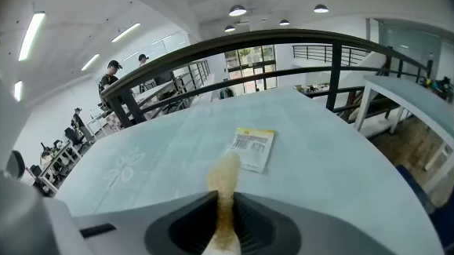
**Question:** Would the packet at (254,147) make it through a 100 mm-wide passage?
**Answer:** Yes

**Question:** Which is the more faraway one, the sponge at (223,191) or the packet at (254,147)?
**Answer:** The packet

